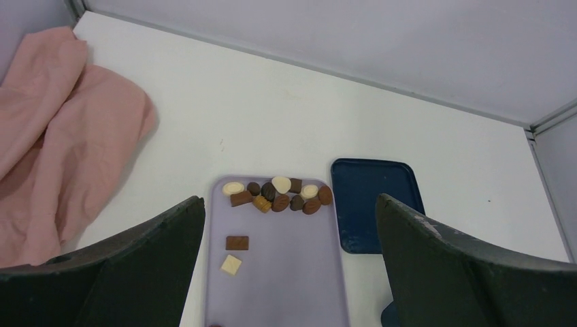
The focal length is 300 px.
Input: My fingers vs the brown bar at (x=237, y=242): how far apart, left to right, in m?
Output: left 0.085 meters
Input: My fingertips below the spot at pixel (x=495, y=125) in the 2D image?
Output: yes
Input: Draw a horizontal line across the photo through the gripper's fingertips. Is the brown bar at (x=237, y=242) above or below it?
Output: below
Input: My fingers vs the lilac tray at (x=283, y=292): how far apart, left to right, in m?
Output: left 0.013 meters
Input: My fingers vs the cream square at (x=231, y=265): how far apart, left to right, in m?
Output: left 0.091 meters
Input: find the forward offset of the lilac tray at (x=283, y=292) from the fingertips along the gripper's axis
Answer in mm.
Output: approx. 56 millimeters
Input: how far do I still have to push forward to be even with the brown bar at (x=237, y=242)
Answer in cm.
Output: approx. 11.9 centimeters
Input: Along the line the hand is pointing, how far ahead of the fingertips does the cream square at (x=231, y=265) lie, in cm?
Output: approx. 8.4 centimeters
